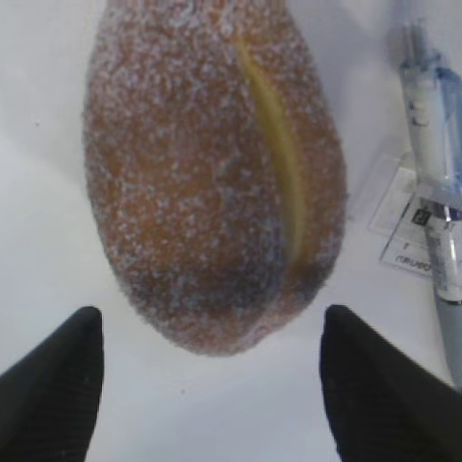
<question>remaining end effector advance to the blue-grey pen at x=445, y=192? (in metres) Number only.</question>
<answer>0.048</answer>
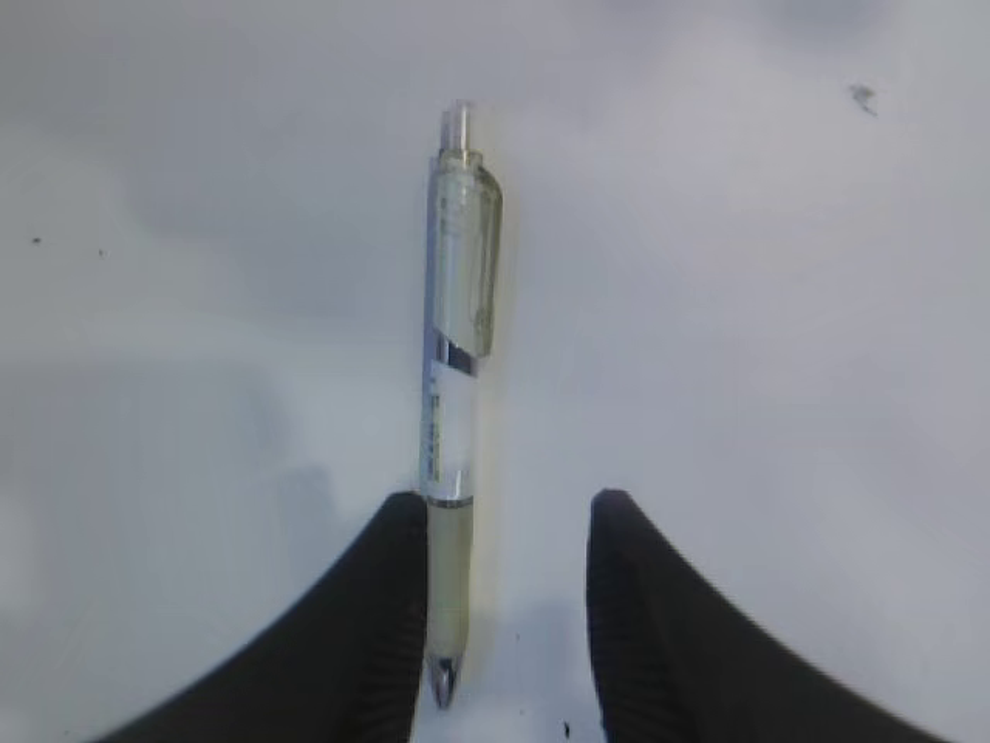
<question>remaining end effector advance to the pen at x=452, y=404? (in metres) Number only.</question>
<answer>0.065</answer>
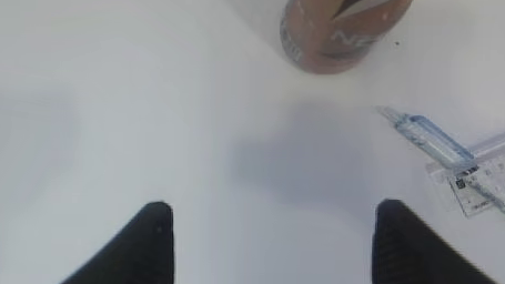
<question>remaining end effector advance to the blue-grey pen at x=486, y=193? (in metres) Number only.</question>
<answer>0.184</answer>
